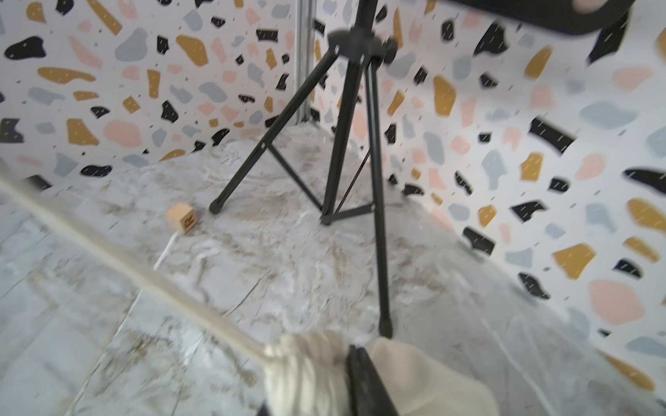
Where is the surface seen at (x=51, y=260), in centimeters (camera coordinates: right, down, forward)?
(-38.2, 6.6, 34.9)

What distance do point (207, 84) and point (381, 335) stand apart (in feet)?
1.85

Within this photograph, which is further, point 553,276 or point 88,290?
point 553,276

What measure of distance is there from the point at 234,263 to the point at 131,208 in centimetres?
20.4

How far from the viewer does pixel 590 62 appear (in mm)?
300

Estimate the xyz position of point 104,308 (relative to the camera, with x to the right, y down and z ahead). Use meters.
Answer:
(-0.281, 0.115, 0.317)

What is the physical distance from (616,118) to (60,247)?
71.7 centimetres

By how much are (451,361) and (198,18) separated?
2.177ft

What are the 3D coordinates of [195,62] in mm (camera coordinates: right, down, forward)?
(-274, -270, 525)

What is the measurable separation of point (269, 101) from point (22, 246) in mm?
512

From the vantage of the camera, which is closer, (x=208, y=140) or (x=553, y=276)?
(x=553, y=276)

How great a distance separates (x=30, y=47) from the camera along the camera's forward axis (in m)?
0.39

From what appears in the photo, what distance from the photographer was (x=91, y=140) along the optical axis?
1.593 feet

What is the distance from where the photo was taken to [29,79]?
40.1 cm

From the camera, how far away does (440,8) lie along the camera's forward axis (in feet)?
1.30

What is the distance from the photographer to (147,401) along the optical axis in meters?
0.26

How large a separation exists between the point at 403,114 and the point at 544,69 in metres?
0.22

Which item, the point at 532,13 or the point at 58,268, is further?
the point at 58,268

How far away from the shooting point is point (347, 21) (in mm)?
533

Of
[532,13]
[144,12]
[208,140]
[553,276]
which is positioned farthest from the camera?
[208,140]

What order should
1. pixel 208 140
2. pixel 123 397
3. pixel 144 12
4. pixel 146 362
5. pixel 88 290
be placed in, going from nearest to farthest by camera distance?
pixel 123 397 → pixel 146 362 → pixel 88 290 → pixel 144 12 → pixel 208 140

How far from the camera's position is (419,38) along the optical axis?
435 mm

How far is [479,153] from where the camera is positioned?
42.2 cm
